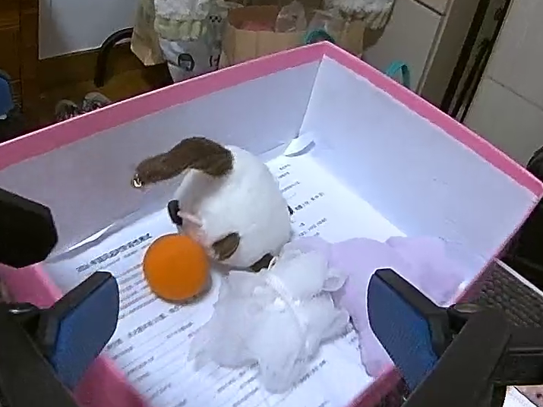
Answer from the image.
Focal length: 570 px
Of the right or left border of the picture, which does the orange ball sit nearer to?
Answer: Left
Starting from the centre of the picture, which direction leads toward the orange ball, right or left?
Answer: Left
